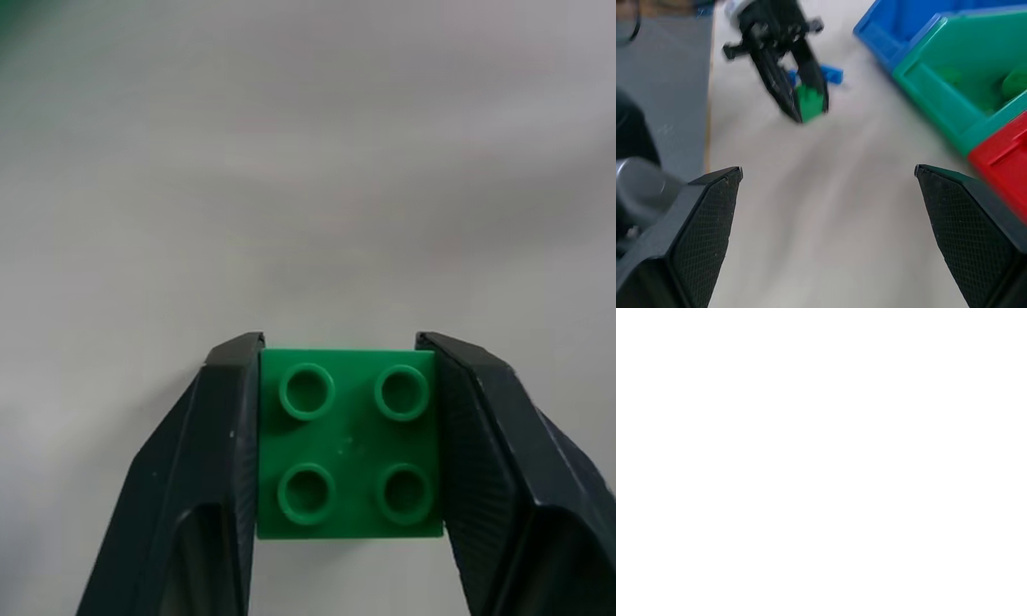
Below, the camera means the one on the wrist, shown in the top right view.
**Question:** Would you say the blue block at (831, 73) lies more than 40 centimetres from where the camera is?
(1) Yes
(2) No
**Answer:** (2)

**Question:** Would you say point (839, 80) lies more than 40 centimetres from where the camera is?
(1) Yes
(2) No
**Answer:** (2)

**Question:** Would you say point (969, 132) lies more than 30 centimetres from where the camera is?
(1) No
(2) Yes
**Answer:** (1)

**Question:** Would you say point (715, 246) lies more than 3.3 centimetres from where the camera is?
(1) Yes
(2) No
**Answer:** (1)

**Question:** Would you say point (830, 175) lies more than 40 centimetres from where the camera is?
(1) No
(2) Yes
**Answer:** (1)

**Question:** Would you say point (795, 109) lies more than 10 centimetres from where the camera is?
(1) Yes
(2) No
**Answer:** (1)

